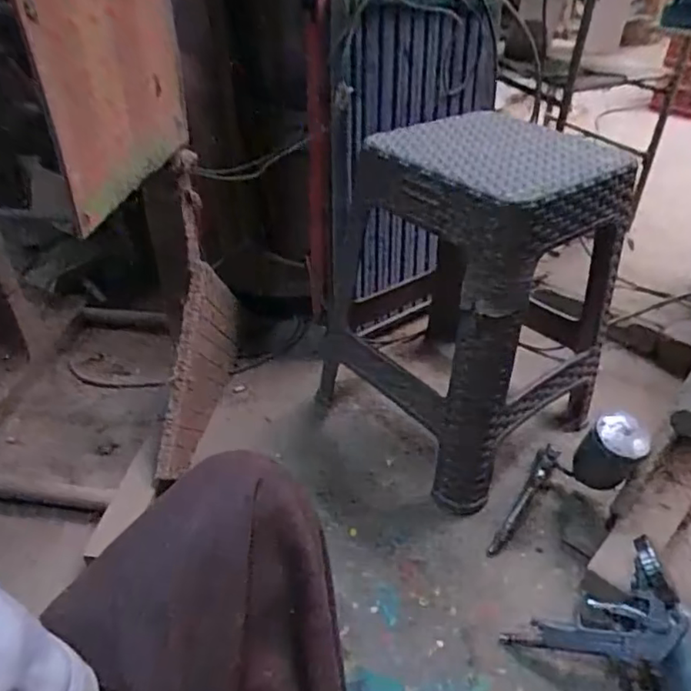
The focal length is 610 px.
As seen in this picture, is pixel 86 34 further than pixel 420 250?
No

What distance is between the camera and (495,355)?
2.647ft

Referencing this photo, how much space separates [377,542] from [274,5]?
40.61 inches

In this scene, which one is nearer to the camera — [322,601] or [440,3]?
[322,601]

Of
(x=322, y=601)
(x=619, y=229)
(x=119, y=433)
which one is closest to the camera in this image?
(x=322, y=601)

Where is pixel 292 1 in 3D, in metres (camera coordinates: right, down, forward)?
(-0.102, -0.665, 1.173)

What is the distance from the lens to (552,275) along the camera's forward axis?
1524 mm

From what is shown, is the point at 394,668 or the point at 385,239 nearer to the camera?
the point at 394,668

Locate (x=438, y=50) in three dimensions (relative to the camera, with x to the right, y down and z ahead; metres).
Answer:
(0.179, -0.565, 1.162)

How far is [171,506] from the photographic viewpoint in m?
0.482

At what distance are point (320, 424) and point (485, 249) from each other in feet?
1.664

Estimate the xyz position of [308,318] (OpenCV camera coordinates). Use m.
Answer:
(-0.083, -0.060, 1.371)

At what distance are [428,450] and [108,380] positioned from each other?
2.142 ft

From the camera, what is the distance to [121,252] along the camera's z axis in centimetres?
156.4

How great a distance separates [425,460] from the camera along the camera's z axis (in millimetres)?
1041

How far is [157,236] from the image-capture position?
3.312 feet

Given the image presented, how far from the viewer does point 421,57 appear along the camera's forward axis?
1.194 m

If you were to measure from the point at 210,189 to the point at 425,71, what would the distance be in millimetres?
524

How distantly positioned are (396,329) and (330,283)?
0.181 metres

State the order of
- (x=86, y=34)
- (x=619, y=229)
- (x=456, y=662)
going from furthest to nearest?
(x=619, y=229), (x=456, y=662), (x=86, y=34)

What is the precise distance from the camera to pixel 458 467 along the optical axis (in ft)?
3.054

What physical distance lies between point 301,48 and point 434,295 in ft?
1.858

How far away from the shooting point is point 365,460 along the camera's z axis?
3.424 feet
